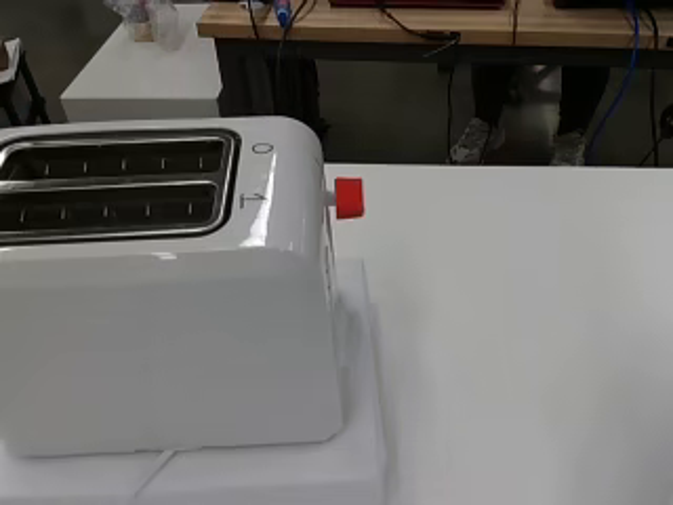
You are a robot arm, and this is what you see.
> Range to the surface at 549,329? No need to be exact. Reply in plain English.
I'd say 565 mm.
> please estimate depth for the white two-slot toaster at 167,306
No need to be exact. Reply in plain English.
It's 351 mm away.
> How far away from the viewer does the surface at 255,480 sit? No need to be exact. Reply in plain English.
Roughly 421 mm from the viewpoint.
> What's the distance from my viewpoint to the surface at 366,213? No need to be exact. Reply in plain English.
Maybe 687 mm.
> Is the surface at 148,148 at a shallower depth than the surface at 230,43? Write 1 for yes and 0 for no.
1
